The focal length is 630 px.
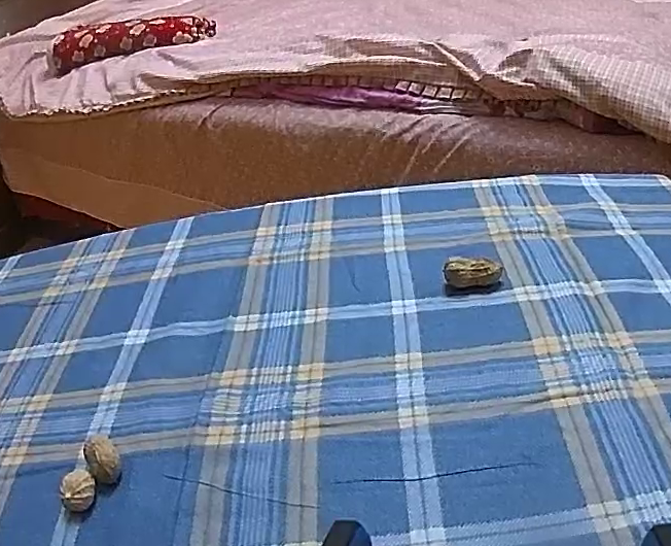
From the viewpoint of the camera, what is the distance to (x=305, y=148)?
3.483 feet

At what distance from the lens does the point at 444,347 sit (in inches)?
11.92

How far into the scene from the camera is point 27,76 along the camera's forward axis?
1.610 metres

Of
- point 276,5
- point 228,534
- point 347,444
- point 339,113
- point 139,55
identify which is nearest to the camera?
point 228,534

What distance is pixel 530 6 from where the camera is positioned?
1.558 metres

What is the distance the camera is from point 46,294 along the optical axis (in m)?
0.412

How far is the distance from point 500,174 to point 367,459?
28.33 inches

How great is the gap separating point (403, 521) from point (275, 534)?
4.9cm

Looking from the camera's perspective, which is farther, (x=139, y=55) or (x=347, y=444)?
(x=139, y=55)

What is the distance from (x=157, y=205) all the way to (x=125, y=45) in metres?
0.493

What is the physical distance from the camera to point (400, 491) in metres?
0.231

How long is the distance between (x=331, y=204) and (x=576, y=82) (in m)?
0.527

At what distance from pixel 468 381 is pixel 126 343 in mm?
193

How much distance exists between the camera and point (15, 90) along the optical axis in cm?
158.6

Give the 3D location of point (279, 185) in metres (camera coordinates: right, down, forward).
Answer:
(-0.103, -0.154, 1.123)

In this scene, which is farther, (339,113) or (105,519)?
(339,113)

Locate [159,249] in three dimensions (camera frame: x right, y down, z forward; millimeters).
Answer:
(-125, -19, 436)

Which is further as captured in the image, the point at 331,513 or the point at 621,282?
the point at 621,282

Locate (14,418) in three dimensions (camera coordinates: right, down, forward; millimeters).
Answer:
(-177, 67, 304)

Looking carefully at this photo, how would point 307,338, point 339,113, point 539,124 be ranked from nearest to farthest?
point 307,338 → point 539,124 → point 339,113

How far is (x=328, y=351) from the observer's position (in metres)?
0.313

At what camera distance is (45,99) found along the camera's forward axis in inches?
59.02

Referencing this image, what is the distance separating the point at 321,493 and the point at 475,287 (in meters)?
0.159
